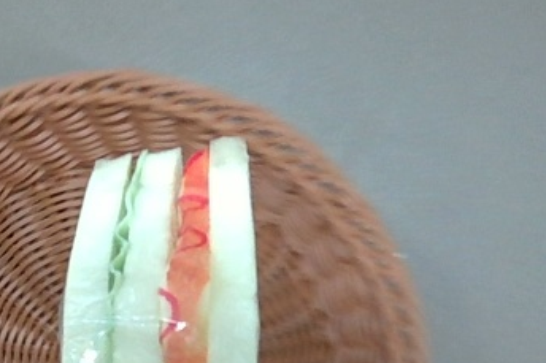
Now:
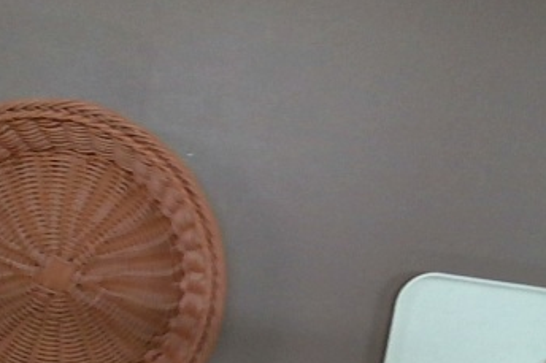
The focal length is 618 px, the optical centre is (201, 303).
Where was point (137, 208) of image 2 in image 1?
[286, 314]
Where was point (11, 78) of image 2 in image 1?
[156, 38]
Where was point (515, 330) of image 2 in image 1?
out of view
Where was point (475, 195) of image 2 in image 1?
out of view
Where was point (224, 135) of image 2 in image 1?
[466, 241]
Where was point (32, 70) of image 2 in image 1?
[193, 35]
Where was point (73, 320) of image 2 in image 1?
out of view
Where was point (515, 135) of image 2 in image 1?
out of view
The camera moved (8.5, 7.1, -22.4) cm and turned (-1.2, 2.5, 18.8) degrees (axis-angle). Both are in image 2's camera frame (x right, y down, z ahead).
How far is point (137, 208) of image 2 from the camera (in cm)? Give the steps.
Match in image 1: (286, 314)
Lens distortion: small
With the camera's turn undone = (286, 314) rotated by (1.2, -2.5, -18.8) degrees = (256, 278)
Parallax in x = 256 − 137 = 119 px
Pixels from centre = 256 − 201 = 55 px
Depth = (focal length × move right − pixels from centre × move ahead) ÷ parallax = (618 × 8.5 − 55 × (-22.4)) ÷ 119 = (5253 − (-1232)) ÷ 119 = 6485 ÷ 119 = 54.5 cm
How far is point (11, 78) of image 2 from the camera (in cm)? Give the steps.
Match in image 1: (156, 38)
Lens distortion: small
With the camera's turn undone = (156, 38) rotated by (1.2, -2.5, -18.8) degrees = (42, 54)
Parallax in x = 42 − 11 = 31 px
Pixels from centre = 42 − 201 = -159 px
Depth = (focal length × move right − pixels from centre × move ahead) ÷ parallax = (618 × 8.5 − (-159) × (-22.4)) ÷ 31 = (5253 − 3561.6) ÷ 31 = 1691.4 ÷ 31 = 54.6 cm
